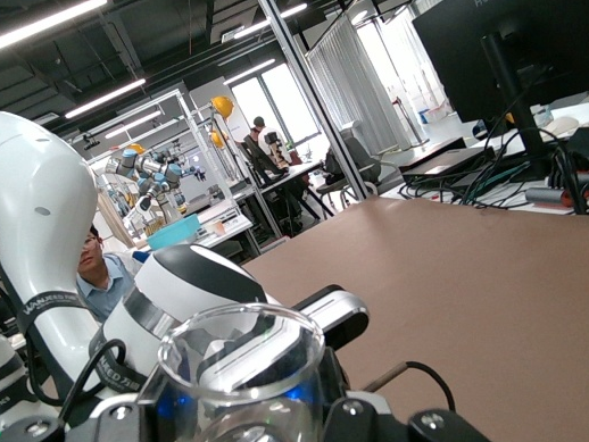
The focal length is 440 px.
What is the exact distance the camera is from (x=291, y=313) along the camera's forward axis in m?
0.16

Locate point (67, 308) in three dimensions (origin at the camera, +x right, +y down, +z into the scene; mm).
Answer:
(-220, 85, 418)

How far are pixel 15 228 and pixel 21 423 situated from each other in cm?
39.7

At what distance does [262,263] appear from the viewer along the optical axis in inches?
54.98

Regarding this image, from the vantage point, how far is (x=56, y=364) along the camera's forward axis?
1.246 ft

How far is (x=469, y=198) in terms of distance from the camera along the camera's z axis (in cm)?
102.3

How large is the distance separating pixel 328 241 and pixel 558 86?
661 mm

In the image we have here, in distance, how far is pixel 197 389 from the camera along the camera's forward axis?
0.414ft

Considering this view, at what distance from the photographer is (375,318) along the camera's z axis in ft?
2.30

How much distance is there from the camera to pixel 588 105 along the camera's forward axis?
4.510 feet

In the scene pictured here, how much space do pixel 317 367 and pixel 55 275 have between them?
39.2 cm

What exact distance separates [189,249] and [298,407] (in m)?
0.19

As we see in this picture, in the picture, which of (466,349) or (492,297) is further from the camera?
(492,297)

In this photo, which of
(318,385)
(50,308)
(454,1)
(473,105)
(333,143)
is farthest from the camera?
(333,143)

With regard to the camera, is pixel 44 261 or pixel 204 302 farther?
pixel 44 261

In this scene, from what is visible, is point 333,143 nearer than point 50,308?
No

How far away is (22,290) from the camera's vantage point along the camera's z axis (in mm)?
420

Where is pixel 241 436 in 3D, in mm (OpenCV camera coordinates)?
(-15, 62, 127)

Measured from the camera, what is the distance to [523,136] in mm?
963

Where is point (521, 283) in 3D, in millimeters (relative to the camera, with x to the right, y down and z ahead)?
(305, 84, 604)

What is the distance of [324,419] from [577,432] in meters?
0.34

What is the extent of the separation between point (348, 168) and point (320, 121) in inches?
7.59

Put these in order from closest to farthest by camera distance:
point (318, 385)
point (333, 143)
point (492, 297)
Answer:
1. point (318, 385)
2. point (492, 297)
3. point (333, 143)
